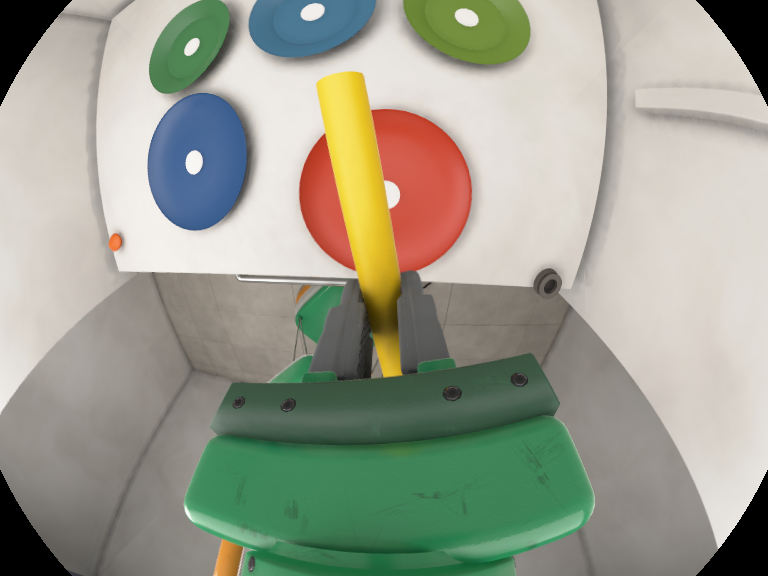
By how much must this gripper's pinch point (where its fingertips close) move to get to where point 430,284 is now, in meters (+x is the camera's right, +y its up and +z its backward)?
(0.253, 0.023, -1.227)

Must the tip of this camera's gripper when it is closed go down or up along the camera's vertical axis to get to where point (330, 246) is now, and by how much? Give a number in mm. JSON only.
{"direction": "up", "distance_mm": 88}

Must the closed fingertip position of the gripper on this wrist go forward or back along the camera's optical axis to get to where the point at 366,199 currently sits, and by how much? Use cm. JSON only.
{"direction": "back", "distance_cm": 4.8}

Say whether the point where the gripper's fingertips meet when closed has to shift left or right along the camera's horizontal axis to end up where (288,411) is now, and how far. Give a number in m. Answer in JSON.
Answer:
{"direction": "left", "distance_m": 0.026}

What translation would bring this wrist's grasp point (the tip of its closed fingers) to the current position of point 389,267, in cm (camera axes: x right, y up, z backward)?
(0.2, 1.4, 3.0)

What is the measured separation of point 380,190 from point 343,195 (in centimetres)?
1.6

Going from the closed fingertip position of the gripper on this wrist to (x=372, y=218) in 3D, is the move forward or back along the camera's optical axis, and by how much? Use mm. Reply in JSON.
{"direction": "back", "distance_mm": 44}

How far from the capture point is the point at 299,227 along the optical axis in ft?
1.659

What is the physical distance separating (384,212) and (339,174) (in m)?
0.027

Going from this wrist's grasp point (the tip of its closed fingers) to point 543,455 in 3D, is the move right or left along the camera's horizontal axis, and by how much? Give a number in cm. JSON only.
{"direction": "right", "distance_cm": 3.1}

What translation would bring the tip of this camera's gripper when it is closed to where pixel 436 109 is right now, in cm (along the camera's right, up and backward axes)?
(9.7, 33.6, -23.5)

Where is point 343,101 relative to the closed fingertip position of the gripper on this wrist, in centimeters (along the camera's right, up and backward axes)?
(-1.7, 8.0, 6.9)

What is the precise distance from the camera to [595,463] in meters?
0.888

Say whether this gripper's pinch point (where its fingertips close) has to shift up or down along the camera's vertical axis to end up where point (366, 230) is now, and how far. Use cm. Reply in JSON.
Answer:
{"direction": "up", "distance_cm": 3.0}

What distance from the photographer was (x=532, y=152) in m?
0.414

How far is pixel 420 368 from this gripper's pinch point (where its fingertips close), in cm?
8.0

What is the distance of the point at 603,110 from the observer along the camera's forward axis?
0.335 metres

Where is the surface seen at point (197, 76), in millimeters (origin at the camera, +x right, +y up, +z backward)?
(-389, 441, -298)

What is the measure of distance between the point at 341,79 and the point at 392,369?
0.515 ft

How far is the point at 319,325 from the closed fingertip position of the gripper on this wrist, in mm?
1057
